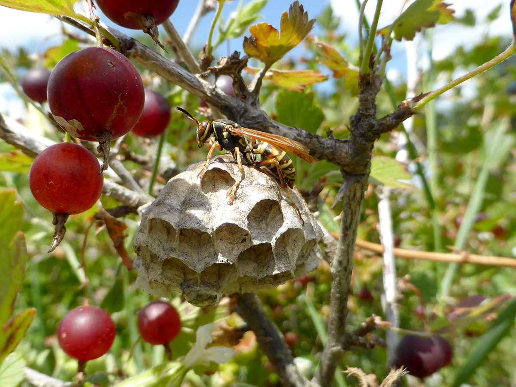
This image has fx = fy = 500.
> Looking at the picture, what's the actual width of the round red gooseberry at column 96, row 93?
about 1.1 centimetres
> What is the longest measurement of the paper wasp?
about 2.4 centimetres
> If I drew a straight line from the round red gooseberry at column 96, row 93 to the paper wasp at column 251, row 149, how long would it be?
about 3.3 centimetres
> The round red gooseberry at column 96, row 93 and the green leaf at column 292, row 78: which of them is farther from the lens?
the green leaf
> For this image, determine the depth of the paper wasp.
about 8.6 centimetres
